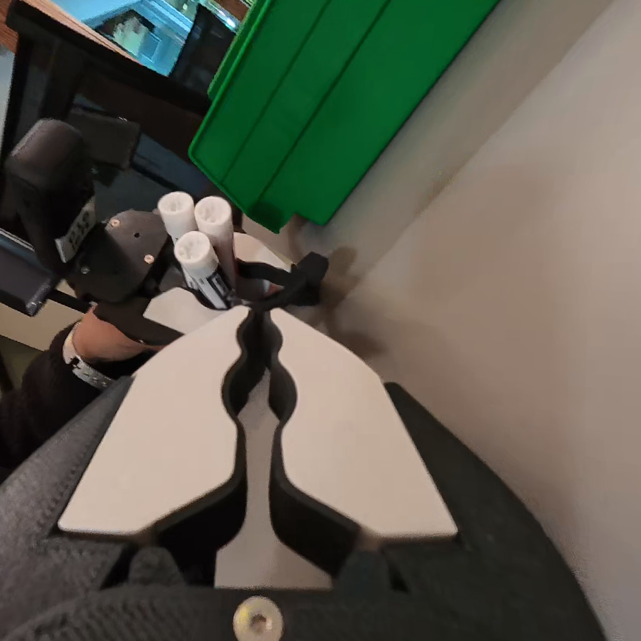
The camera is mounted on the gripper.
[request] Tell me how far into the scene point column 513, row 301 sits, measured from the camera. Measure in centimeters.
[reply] 14.7 centimeters
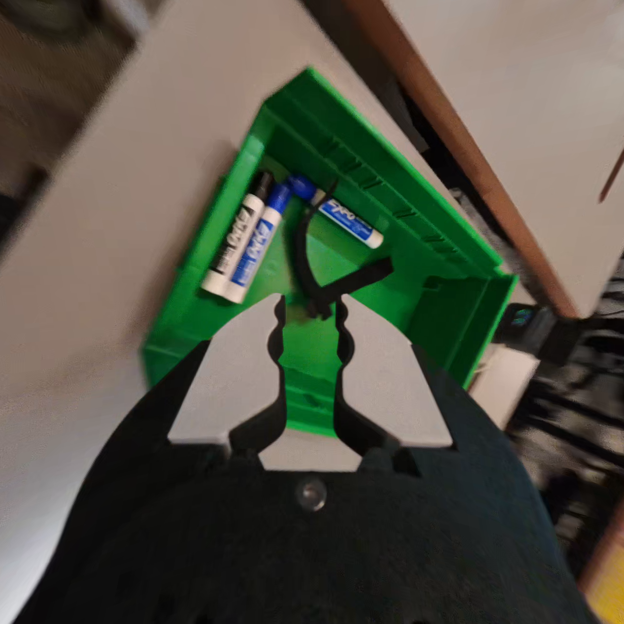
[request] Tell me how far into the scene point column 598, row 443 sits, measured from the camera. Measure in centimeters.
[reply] 212.1 centimeters
